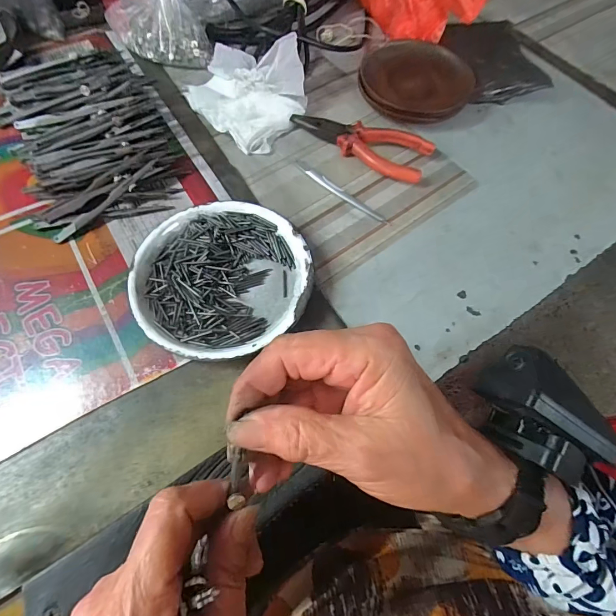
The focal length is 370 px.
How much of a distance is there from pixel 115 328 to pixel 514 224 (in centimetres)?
34.4

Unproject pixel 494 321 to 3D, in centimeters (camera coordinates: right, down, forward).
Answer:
(14.6, 1.1, 29.1)

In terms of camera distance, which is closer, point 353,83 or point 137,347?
point 137,347

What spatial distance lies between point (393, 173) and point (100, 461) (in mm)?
323

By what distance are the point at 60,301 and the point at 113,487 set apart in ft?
0.466

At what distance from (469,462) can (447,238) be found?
0.723 feet

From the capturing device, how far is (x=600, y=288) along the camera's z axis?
1055 mm

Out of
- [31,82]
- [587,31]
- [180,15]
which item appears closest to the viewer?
[31,82]

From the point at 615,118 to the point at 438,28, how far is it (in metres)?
0.219

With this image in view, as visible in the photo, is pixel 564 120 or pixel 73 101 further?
pixel 564 120

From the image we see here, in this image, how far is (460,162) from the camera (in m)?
0.367

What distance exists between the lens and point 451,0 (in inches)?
15.01

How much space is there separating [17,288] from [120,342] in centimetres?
9.4

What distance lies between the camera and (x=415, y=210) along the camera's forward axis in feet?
1.100

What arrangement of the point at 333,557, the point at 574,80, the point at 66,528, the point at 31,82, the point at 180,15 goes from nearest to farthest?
1. the point at 66,528
2. the point at 333,557
3. the point at 31,82
4. the point at 180,15
5. the point at 574,80

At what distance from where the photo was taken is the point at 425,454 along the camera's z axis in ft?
0.476

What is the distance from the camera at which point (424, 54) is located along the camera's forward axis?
396mm

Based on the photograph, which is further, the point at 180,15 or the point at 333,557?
the point at 180,15

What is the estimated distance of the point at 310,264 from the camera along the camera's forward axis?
285 mm

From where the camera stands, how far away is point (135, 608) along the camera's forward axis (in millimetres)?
126

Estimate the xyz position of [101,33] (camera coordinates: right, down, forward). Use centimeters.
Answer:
(-23.6, -31.4, 42.5)

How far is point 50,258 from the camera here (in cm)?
29.2

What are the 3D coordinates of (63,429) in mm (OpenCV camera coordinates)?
(-159, 79, 242)
